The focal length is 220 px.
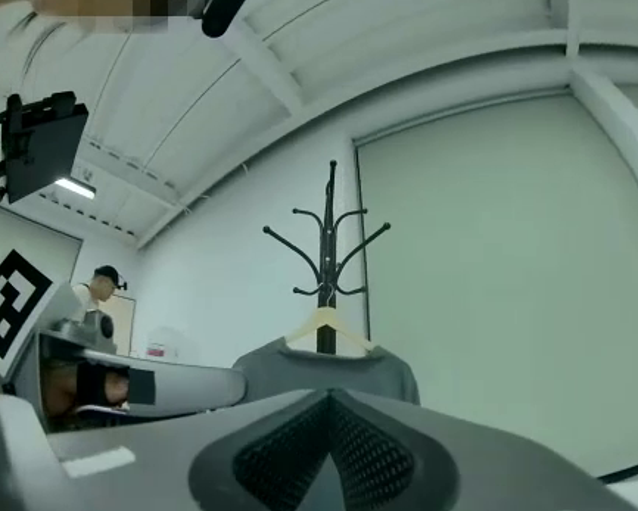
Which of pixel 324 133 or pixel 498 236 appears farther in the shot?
pixel 324 133

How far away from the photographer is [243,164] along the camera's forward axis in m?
2.044

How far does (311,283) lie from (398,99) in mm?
1255

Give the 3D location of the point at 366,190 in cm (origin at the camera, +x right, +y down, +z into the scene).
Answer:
(28.5, -40.5, 134.2)

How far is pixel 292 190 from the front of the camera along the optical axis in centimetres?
150.7

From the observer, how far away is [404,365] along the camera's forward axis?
49.4cm

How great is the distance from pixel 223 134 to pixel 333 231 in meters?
1.747

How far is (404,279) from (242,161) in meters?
1.682

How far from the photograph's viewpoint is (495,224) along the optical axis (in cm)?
83.8

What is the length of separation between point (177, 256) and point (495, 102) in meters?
3.159

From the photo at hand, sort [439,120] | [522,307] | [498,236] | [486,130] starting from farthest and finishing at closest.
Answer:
1. [439,120]
2. [486,130]
3. [498,236]
4. [522,307]

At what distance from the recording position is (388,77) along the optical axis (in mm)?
1174

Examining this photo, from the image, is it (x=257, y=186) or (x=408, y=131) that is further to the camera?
(x=257, y=186)

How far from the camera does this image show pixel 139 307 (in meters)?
2.875

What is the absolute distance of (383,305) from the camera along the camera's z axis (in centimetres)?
102.0

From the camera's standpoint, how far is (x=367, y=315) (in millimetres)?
1045

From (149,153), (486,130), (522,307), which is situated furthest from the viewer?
(149,153)

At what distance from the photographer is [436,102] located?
3.837 feet

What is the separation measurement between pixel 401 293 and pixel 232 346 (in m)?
1.113

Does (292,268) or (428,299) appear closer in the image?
(428,299)

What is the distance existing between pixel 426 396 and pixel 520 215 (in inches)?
36.18

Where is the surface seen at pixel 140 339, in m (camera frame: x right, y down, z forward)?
(-2.482, 1.074, 2.517)

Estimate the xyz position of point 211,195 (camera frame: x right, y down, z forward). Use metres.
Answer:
(-1.168, -0.669, 2.320)
